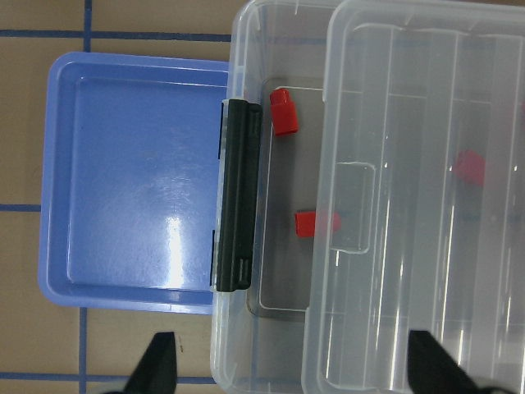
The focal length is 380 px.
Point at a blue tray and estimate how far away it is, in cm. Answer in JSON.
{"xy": [134, 121], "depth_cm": 52.0}
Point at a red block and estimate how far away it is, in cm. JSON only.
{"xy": [285, 121], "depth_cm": 48.9}
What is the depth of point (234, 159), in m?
0.351
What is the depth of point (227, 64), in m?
0.495
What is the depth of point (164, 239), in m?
0.523
